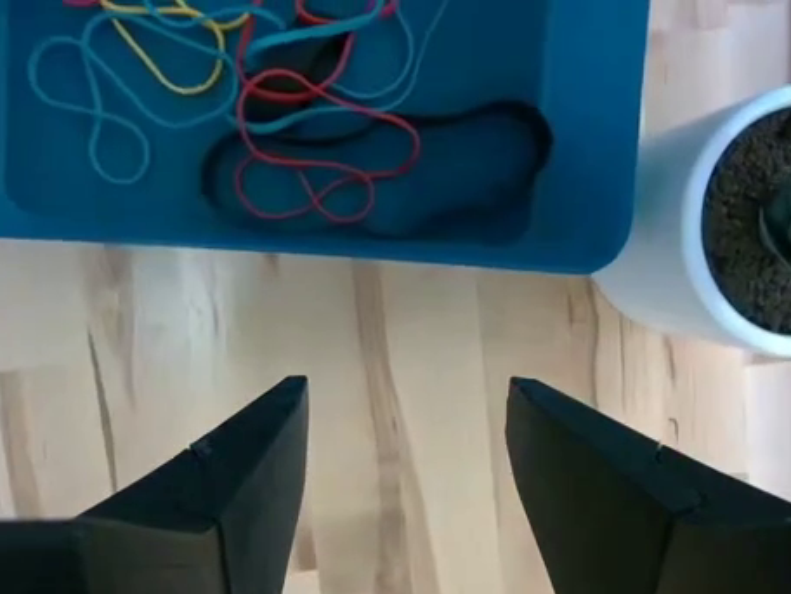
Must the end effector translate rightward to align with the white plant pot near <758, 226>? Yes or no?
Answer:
yes
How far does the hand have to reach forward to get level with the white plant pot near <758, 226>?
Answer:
about 3.9 in
